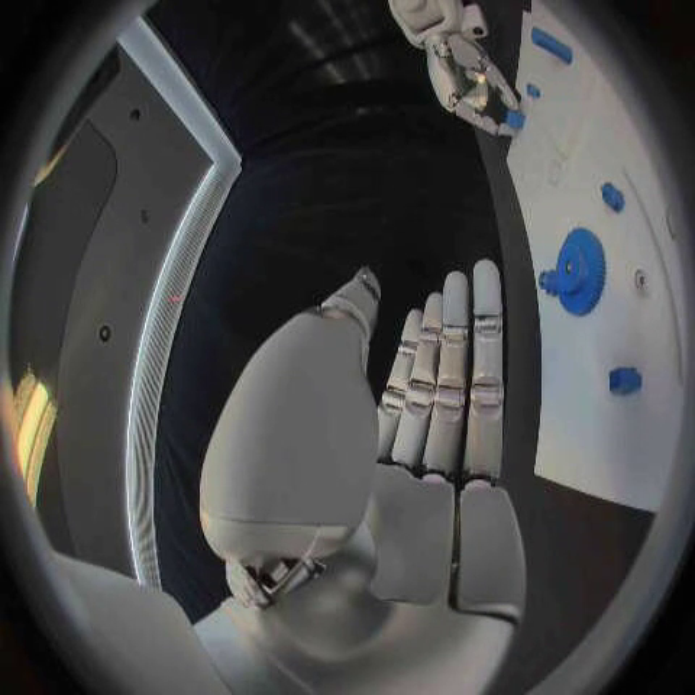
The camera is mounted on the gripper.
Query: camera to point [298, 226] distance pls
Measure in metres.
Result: 0.77m.
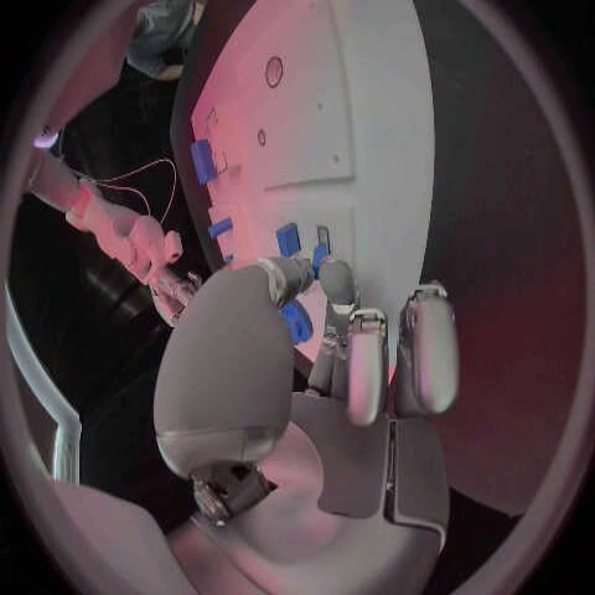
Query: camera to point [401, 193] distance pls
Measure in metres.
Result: 0.08m.
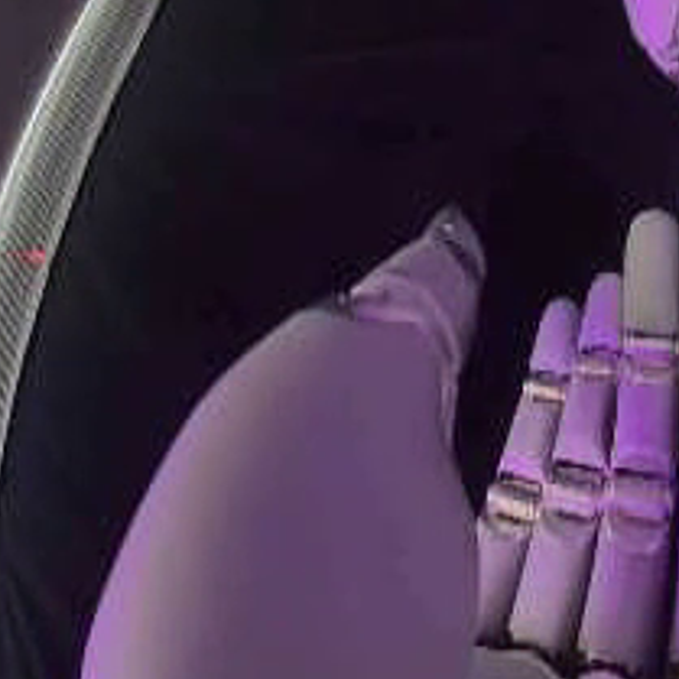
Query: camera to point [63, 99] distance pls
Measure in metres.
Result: 1.09m.
